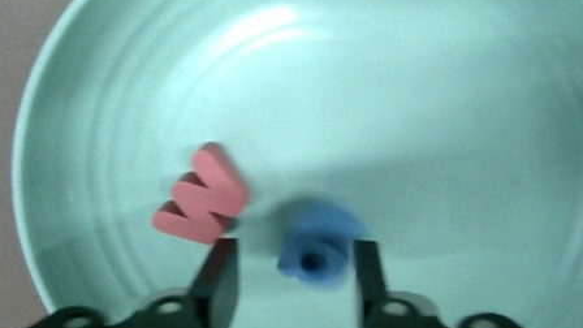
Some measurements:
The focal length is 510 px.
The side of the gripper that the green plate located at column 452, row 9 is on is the right.
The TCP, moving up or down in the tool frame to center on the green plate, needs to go 3 inches up.
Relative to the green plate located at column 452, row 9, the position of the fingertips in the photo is lower.
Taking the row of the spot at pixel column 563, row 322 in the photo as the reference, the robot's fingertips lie above it.
